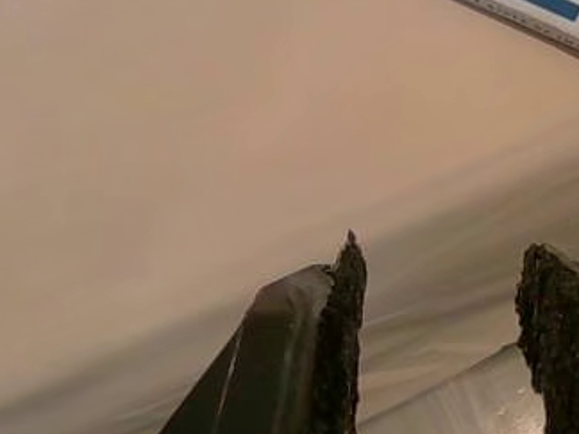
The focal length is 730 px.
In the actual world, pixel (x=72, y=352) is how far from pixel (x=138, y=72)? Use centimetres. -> 13.4 centimetres
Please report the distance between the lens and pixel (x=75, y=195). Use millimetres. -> 342 millimetres
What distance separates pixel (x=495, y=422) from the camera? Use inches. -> 26.9 inches
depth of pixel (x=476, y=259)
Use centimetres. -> 34.7 centimetres
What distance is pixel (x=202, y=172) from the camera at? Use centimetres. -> 33.6 centimetres
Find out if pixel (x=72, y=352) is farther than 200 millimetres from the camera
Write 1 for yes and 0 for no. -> 1
